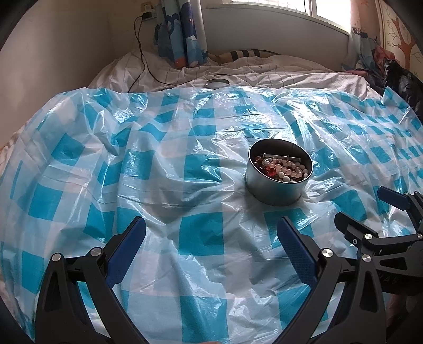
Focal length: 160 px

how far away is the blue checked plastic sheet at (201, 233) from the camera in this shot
0.195 m
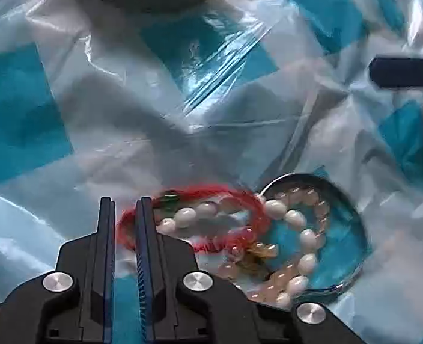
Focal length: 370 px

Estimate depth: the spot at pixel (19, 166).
0.136 m
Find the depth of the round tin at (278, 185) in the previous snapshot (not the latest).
0.191 m
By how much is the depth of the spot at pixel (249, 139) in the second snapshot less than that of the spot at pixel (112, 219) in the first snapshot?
0.040 m
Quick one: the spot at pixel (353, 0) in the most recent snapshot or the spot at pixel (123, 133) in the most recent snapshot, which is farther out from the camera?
the spot at pixel (353, 0) in the most recent snapshot
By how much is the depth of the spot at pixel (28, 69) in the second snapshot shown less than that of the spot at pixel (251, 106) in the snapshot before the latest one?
0.281 m
